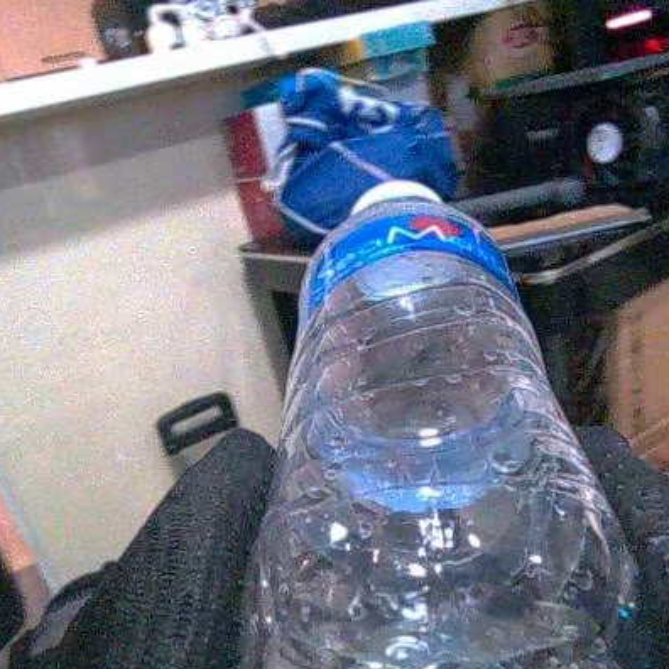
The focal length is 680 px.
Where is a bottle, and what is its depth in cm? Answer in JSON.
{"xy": [443, 590], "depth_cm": 7.1}
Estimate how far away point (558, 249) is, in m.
0.71
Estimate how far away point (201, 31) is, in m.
1.03
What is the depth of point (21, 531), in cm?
112.5
